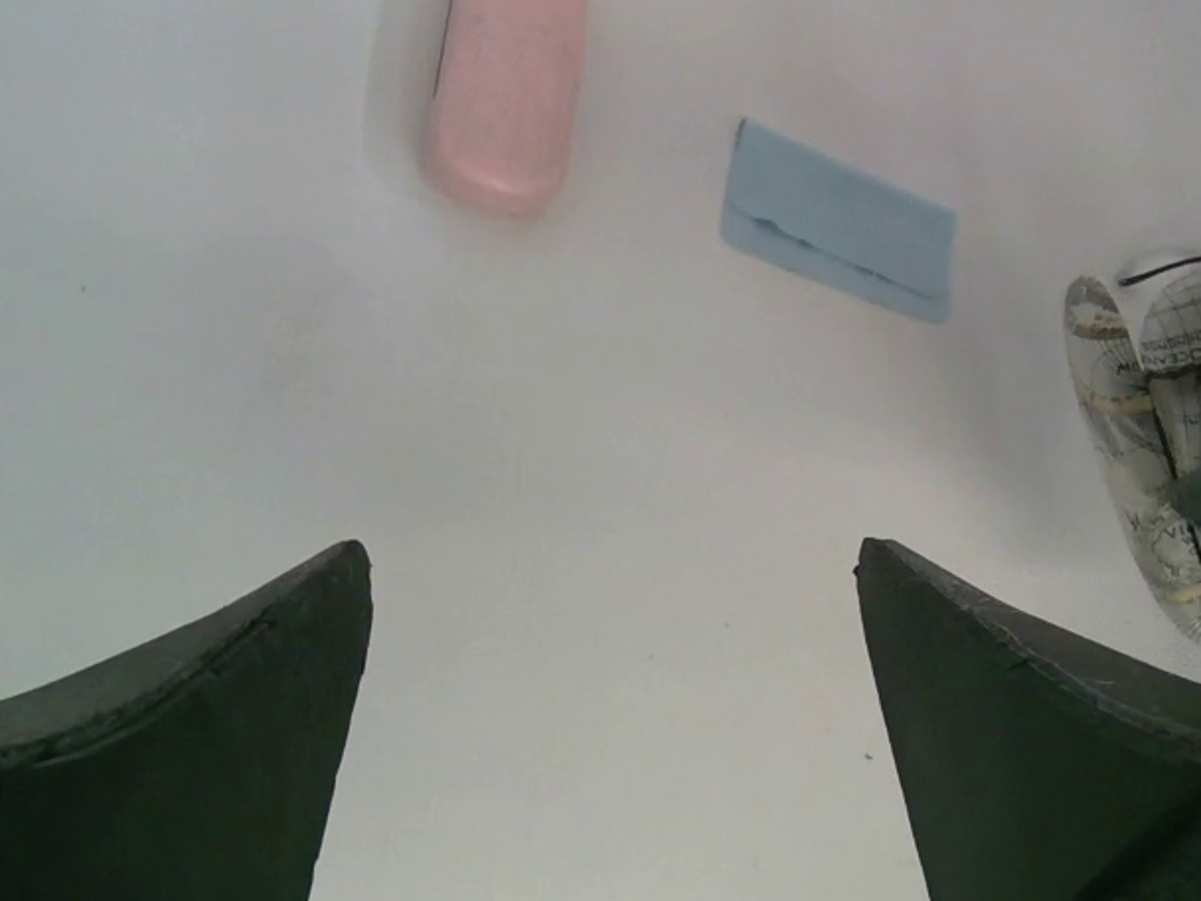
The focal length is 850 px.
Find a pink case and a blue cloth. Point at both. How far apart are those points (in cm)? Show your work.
Pink case: pixel (504, 85), depth ~ 35.7 cm
Blue cloth: pixel (838, 222), depth ~ 45.2 cm
Offset across the image ~ 16.7 cm
Depth offset = 45.2 - 35.7 = 9.5 cm
Distance = sqrt(offset across the image**2 + depth offset**2) = sqrt(16.7**2 + 9.5**2) = 19.2 cm
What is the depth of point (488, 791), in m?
0.310
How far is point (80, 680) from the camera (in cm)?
8.9
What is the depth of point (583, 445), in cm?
36.3
